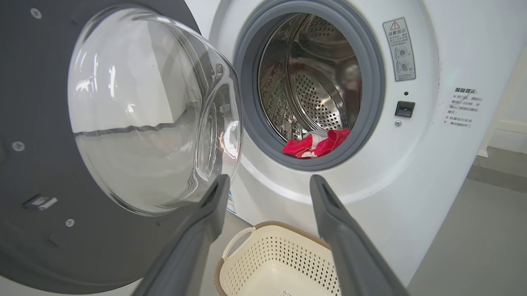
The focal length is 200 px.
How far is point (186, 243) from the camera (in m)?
0.070
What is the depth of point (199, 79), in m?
0.307
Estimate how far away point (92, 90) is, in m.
0.190
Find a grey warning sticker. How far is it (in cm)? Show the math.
Pixel: (398, 49)
Endpoints: (393, 20), (407, 80)
Size in the image = sqrt((407 - 393)^2 + (80 - 20)^2) = 62 px
True size: about 8.3 cm
Depth = focal length * true size / size in the image = 200 * 8.3 / 62 = 26.8 cm
